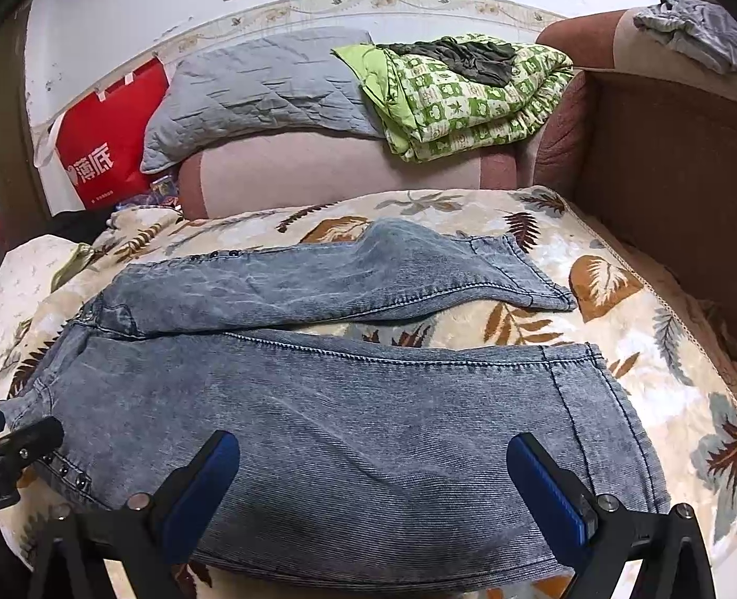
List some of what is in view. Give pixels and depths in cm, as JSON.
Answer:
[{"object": "grey pillow", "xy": [260, 95], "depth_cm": 55.7}]

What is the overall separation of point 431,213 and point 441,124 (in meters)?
0.18

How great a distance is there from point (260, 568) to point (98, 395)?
0.22 meters

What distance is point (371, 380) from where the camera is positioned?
0.23 meters

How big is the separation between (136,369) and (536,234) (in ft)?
1.80

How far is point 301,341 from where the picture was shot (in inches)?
10.61

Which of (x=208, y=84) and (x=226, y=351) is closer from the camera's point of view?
(x=226, y=351)

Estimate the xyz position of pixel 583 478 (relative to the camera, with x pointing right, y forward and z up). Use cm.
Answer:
(13.3, 14.2, -10.5)

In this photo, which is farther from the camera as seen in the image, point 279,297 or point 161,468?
point 279,297

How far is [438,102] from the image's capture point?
50.3cm

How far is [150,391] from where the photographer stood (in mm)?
228

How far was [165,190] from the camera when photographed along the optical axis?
662 mm

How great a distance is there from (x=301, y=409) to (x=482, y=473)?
5.10 inches

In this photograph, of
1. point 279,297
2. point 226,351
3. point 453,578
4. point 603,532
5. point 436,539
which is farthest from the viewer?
point 279,297

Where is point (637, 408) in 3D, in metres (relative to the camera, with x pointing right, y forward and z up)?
(0.215, 0.179, -0.078)

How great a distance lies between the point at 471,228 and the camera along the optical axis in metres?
0.46

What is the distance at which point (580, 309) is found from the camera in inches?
11.55

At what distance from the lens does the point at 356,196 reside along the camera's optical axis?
66.3 cm
